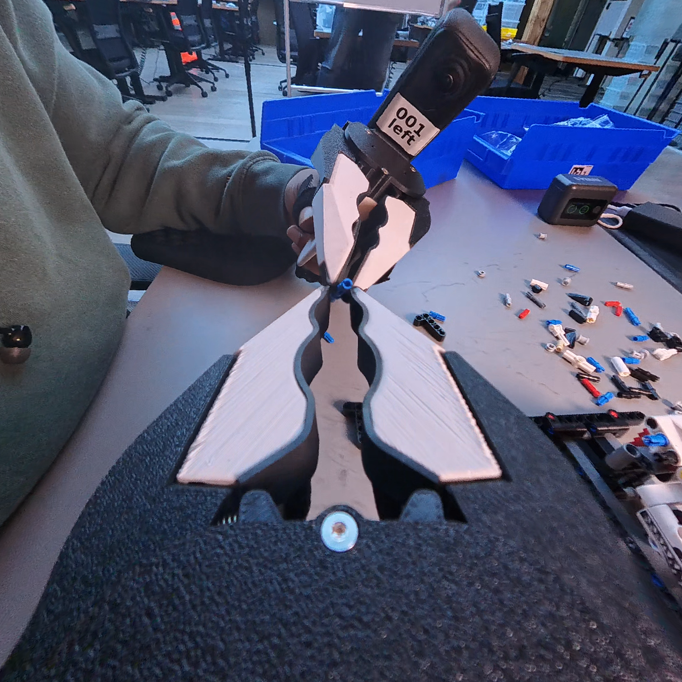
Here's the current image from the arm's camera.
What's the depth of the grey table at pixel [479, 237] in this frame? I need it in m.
0.42 m.
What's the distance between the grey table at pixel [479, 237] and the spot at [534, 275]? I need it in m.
0.09 m.
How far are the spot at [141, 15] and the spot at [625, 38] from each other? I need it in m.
5.91 m.
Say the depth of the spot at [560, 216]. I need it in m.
0.45 m.
